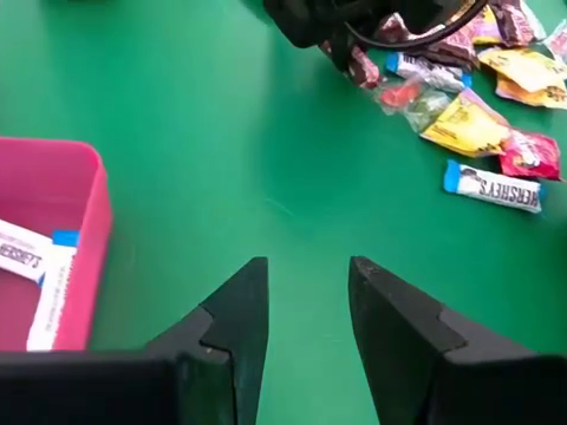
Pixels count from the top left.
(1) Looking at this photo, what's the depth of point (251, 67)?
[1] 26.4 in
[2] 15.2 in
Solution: 2
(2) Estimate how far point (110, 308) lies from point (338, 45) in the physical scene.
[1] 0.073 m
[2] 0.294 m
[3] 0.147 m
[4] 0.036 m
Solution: 2
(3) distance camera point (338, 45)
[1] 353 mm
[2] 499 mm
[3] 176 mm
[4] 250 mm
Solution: 1
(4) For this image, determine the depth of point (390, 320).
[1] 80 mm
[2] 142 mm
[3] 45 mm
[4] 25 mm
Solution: 1
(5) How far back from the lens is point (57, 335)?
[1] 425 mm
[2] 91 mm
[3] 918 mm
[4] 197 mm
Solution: 4
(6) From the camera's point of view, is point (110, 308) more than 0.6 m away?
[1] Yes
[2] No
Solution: 2
